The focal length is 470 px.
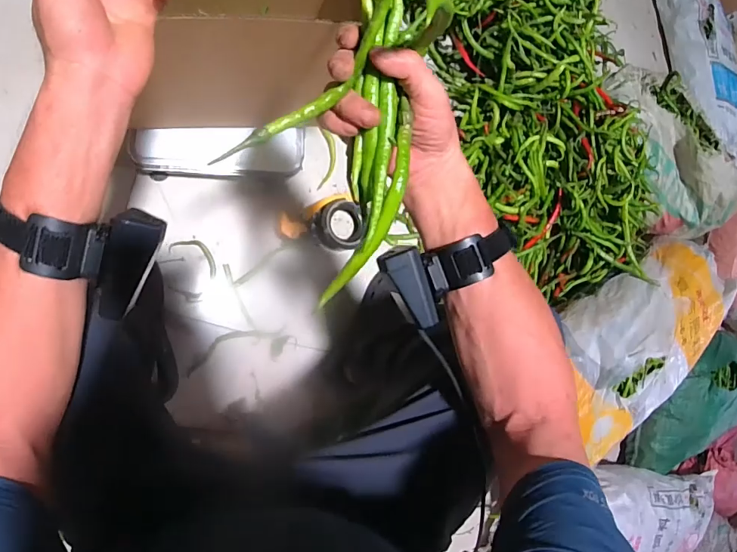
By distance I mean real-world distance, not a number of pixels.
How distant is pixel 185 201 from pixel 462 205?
58.1 centimetres

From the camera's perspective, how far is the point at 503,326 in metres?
0.36

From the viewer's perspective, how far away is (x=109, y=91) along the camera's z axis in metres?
0.22

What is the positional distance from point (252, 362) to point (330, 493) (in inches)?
16.44

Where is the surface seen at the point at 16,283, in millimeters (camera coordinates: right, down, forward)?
(-197, 11, 209)

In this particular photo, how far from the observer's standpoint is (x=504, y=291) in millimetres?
365

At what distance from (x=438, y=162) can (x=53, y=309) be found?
0.30 metres

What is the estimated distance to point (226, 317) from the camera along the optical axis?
0.82 m

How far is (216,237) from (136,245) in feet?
1.87

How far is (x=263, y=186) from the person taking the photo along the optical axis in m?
0.81

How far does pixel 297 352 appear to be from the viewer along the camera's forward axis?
2.751ft

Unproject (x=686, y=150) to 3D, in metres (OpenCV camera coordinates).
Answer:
(0.864, -0.279, 0.988)

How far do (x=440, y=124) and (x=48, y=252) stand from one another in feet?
0.91

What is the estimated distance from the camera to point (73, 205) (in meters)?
0.23

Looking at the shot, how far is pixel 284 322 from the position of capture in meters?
0.83

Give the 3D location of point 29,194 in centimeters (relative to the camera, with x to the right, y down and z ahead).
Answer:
(-18.8, -4.2, 20.6)

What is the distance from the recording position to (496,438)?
38.6 cm
